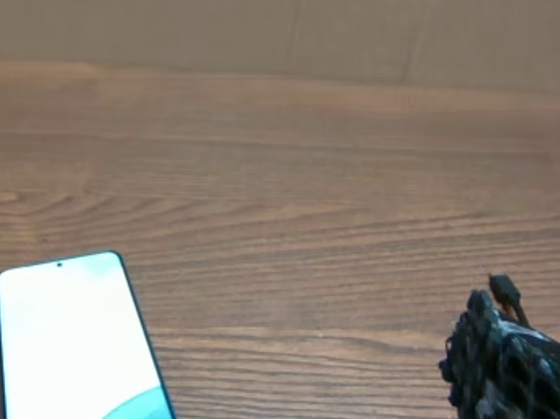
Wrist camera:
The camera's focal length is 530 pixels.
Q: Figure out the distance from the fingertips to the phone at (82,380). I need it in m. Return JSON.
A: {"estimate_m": 0.193}
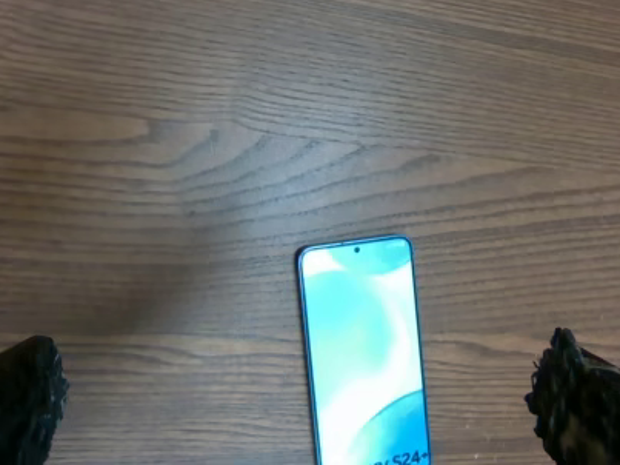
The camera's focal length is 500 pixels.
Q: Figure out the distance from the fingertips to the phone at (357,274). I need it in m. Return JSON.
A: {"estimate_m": 0.217}
